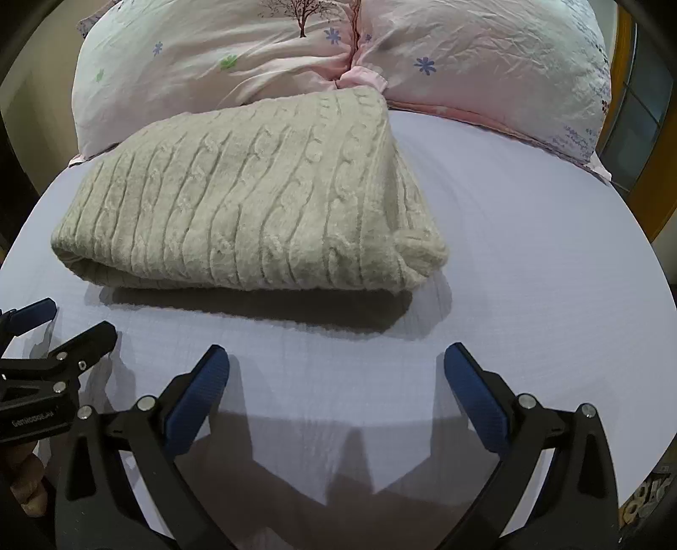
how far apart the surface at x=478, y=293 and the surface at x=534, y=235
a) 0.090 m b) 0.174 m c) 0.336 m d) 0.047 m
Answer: a) 0.090 m
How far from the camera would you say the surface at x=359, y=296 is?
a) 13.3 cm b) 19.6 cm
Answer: a) 13.3 cm
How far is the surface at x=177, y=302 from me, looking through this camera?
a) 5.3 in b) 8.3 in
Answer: a) 5.3 in
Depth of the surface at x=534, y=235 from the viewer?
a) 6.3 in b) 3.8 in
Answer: a) 6.3 in
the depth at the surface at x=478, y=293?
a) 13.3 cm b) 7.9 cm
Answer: a) 13.3 cm
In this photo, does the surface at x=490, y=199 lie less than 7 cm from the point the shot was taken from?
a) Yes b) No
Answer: b) No
